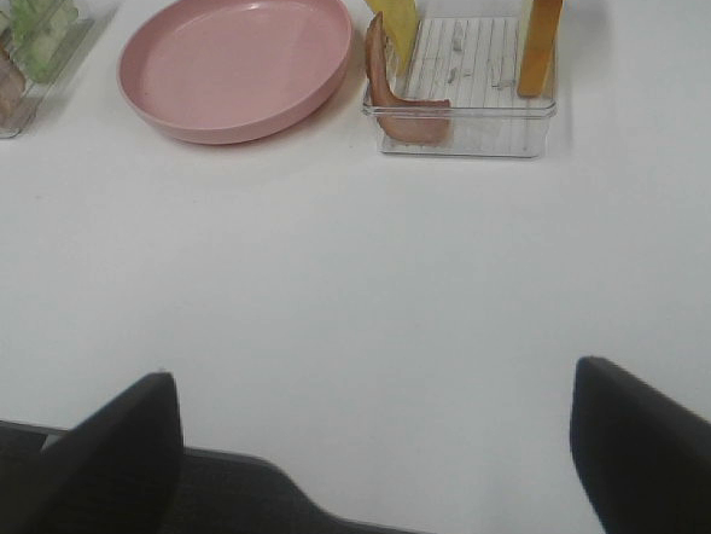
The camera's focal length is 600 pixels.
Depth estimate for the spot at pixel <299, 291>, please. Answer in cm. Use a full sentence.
The spot at pixel <299, 291> is at a depth of 39.9 centimetres.
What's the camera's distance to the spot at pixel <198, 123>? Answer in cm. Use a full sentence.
The spot at pixel <198, 123> is at a depth of 49.8 centimetres.
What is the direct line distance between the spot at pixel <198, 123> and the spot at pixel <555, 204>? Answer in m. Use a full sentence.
The direct distance between the spot at pixel <198, 123> and the spot at pixel <555, 204> works out to 0.290 metres.
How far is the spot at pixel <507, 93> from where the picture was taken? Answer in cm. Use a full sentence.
From the lens, the spot at pixel <507, 93> is about 47.5 centimetres away.
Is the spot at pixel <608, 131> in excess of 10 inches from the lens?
yes
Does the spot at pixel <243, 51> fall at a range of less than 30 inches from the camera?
yes
